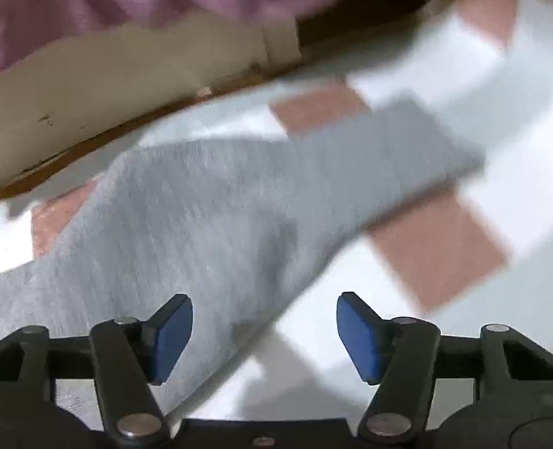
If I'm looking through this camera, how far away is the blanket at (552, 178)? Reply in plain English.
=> The blanket at (552, 178) lies at roughly 23.8 cm from the camera.
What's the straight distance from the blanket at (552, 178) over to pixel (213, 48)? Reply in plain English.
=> The vector from the blanket at (552, 178) to pixel (213, 48) has a length of 27.8 cm.
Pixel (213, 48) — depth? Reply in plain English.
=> The depth of pixel (213, 48) is 32.7 cm.
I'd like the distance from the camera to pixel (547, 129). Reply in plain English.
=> Pixel (547, 129) sits 24.8 cm from the camera.
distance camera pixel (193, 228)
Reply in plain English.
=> The camera is separated from pixel (193, 228) by 25.8 cm.
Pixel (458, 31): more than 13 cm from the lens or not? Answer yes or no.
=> yes
